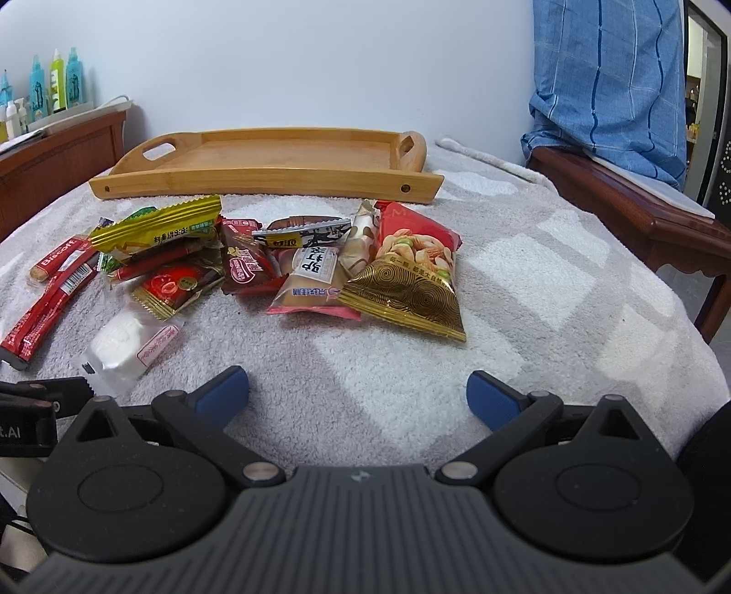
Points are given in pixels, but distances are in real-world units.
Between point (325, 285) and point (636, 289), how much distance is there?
26.9 centimetres

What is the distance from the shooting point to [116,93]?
59.7cm

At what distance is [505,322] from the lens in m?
0.18

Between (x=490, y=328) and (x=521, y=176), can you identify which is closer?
(x=490, y=328)

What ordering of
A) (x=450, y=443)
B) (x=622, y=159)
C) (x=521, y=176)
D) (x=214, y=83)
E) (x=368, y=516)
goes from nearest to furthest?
(x=368, y=516), (x=450, y=443), (x=521, y=176), (x=622, y=159), (x=214, y=83)

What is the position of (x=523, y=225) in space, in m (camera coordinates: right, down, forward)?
(0.147, -0.059, 0.283)

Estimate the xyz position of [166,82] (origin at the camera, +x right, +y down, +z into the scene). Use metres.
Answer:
(-0.468, -0.498, 0.602)

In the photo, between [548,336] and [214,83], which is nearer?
[548,336]

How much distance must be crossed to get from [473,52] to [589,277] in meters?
0.61

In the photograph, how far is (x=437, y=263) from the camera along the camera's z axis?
0.17 metres

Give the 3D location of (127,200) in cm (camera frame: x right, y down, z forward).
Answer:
(-24.8, -9.5, 29.0)

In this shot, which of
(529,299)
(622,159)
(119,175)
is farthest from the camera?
(622,159)

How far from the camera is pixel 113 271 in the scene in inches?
6.38

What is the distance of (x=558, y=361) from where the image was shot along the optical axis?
0.538 ft

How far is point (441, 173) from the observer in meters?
0.39

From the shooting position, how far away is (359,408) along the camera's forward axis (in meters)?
0.14

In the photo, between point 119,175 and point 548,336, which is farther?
point 119,175

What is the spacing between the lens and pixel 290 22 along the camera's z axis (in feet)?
1.79

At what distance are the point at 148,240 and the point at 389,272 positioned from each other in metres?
0.13

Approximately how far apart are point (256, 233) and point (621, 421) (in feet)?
0.60

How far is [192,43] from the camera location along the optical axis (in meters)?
0.55

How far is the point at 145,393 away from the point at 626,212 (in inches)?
21.12

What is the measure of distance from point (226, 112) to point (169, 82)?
0.18m
